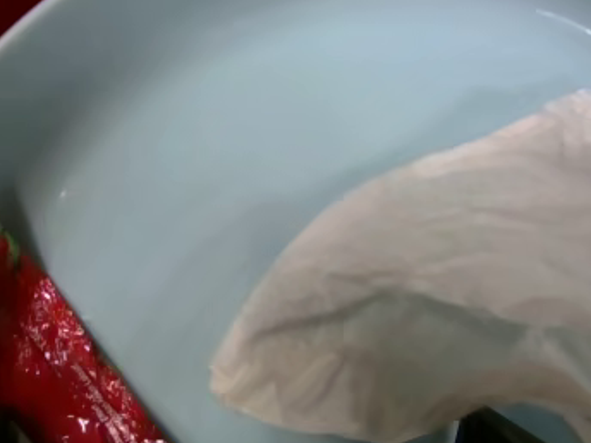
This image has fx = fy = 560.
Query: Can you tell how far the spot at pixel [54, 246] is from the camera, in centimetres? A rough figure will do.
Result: In camera coordinates, the spot at pixel [54, 246] has a depth of 10 centimetres.
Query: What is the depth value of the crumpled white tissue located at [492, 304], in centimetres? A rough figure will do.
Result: The crumpled white tissue located at [492, 304] appears at a camera distance of 10 centimetres.
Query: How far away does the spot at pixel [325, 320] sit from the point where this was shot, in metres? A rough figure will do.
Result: The spot at pixel [325, 320] sits 0.10 metres from the camera.
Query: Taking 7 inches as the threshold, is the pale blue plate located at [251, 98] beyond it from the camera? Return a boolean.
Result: false
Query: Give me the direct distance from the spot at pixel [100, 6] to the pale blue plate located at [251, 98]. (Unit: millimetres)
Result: The distance separating the spot at pixel [100, 6] and the pale blue plate located at [251, 98] is roughly 31 millimetres.
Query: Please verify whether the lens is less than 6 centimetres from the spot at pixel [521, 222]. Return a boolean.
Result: false
